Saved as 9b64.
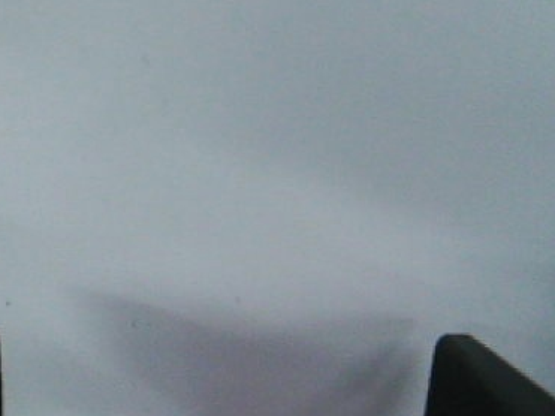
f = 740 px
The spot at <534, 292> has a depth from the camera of 160 millimetres.
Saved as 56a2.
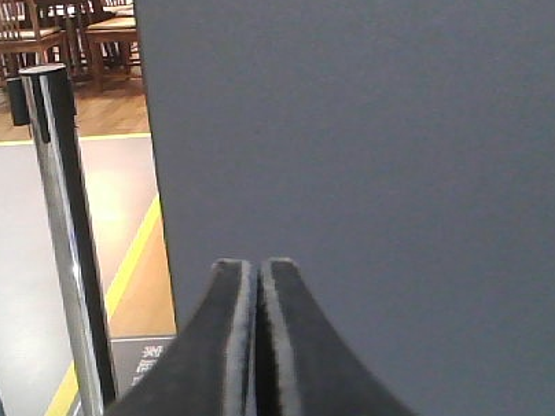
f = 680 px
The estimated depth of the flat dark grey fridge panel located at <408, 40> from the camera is 468 millimetres.
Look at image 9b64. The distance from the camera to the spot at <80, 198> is 155 millimetres.
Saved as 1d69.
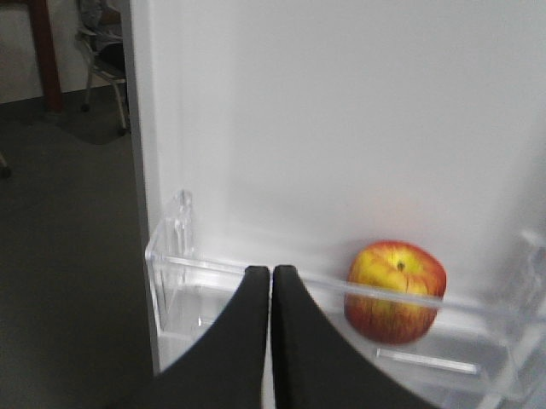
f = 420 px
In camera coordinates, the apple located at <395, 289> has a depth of 304 millimetres.
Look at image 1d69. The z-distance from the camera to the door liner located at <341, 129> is 298 millimetres.
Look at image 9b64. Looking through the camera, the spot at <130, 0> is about 140 millimetres away.
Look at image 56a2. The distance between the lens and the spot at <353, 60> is 476 millimetres.
